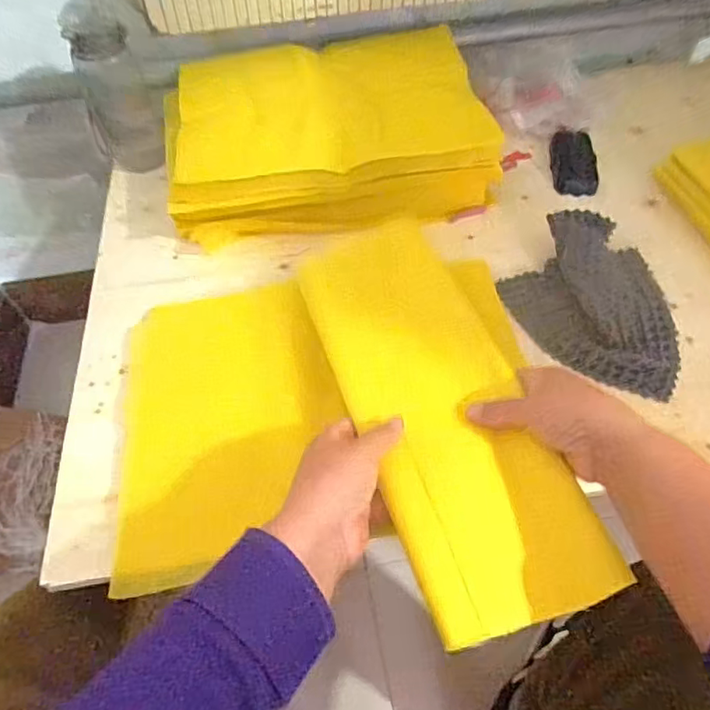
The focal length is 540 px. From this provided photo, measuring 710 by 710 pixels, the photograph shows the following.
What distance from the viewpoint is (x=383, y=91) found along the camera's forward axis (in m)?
0.64

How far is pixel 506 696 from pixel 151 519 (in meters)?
0.49

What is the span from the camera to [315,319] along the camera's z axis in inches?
19.74

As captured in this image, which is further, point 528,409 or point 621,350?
point 621,350

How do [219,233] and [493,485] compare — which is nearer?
[493,485]

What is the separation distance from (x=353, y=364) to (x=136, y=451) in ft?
0.65

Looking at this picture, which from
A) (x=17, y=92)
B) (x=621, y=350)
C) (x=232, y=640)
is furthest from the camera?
(x=17, y=92)

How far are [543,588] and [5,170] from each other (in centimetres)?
96.7

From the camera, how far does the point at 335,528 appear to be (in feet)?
1.06

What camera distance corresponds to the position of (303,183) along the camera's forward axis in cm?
59.9

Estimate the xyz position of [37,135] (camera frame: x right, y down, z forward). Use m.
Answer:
(-0.489, -0.339, 0.840)

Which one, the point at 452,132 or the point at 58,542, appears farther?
the point at 452,132

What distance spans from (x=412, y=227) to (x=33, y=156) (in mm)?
670

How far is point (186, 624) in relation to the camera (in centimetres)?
28.9

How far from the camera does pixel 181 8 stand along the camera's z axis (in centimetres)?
68.7

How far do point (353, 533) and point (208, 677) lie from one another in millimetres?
109

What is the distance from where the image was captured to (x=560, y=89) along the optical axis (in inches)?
30.27

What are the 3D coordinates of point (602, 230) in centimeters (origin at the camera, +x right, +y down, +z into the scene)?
(25.6, -12.9, 56.3)

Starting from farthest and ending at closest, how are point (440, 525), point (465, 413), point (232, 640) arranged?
point (465, 413) > point (440, 525) > point (232, 640)

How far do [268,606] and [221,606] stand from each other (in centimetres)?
2.6

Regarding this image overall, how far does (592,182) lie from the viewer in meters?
0.67

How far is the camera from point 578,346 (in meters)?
0.52

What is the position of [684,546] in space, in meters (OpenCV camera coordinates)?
(0.184, 0.107, 0.304)
